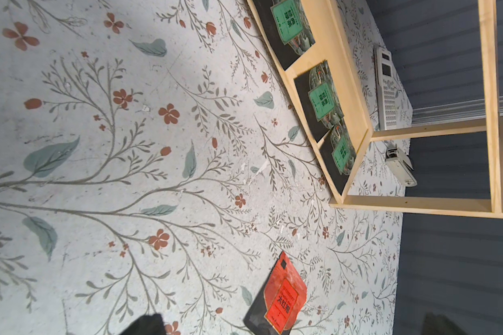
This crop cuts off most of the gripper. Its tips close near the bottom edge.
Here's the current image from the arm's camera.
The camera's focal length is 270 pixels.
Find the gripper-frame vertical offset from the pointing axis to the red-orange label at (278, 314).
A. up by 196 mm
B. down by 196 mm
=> B.
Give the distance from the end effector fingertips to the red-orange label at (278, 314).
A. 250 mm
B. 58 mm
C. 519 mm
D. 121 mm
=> A.
